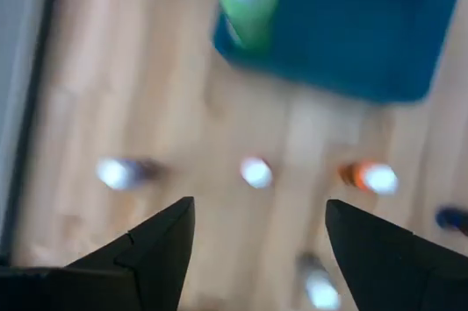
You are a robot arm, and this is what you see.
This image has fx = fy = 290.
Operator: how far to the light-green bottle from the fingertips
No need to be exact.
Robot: 21 centimetres
